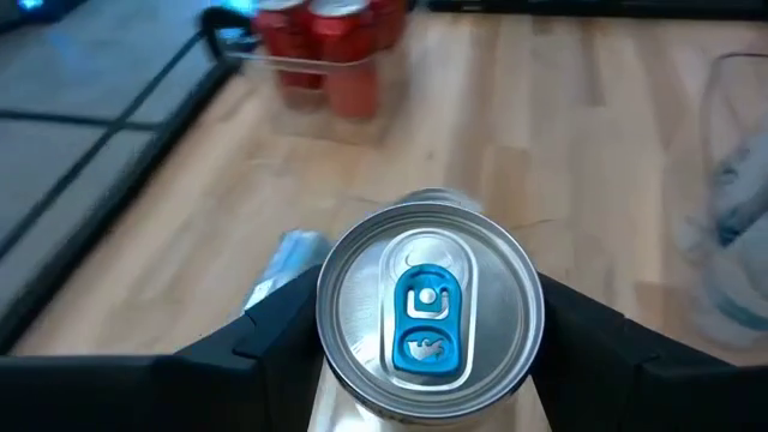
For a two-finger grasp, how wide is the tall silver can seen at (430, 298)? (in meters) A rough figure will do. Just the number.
0.05
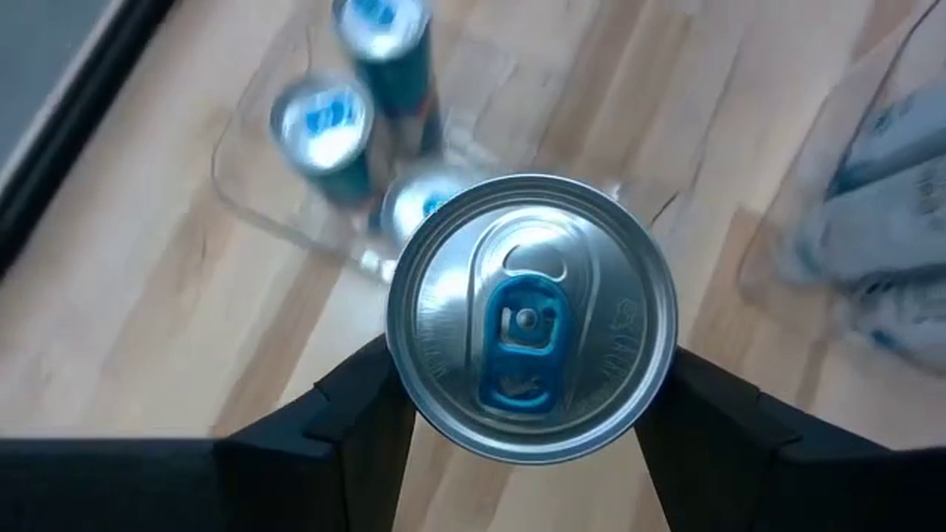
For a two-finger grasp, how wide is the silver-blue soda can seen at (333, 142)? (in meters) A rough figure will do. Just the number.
0.05
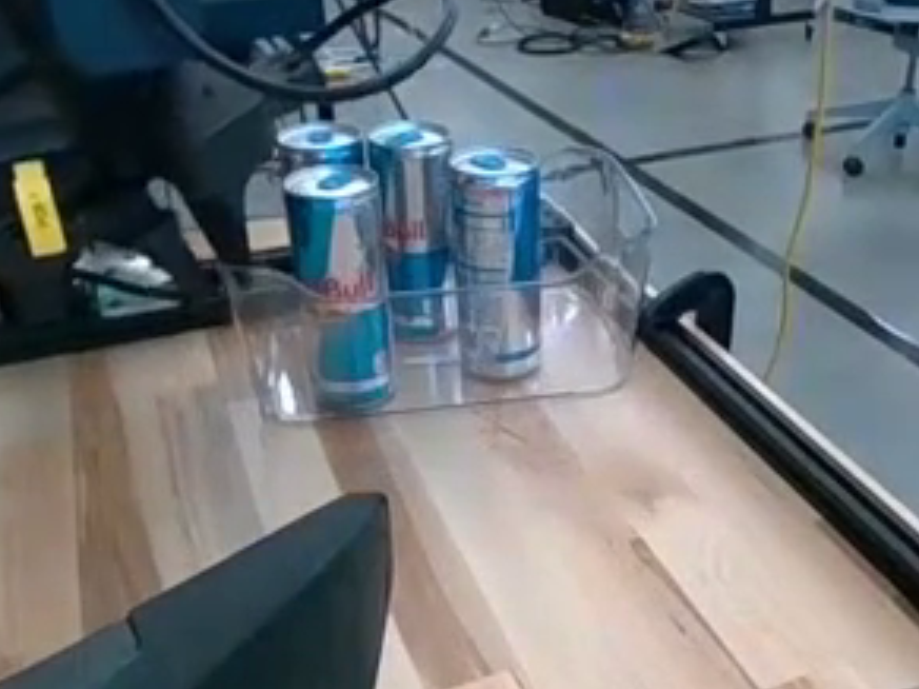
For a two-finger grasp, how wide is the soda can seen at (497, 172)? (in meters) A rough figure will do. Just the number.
0.05
